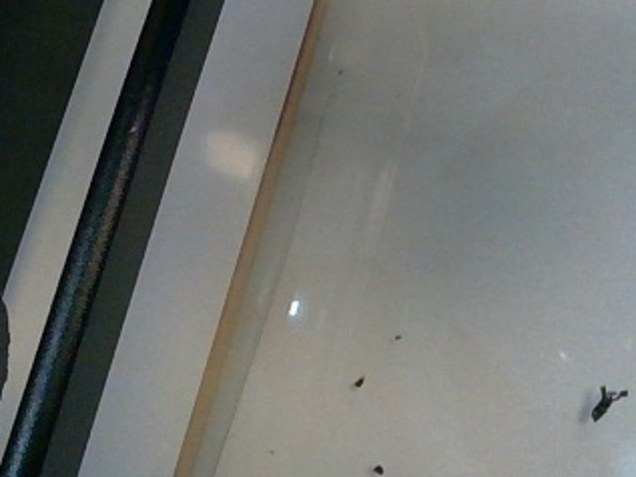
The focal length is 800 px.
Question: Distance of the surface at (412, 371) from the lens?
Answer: 27.8 cm

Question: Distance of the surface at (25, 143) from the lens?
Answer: 13.9 cm

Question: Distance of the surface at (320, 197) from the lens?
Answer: 29.6 cm

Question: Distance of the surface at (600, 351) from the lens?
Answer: 26.5 cm

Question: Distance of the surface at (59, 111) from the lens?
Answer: 14.3 cm

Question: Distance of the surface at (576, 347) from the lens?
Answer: 26.7 cm

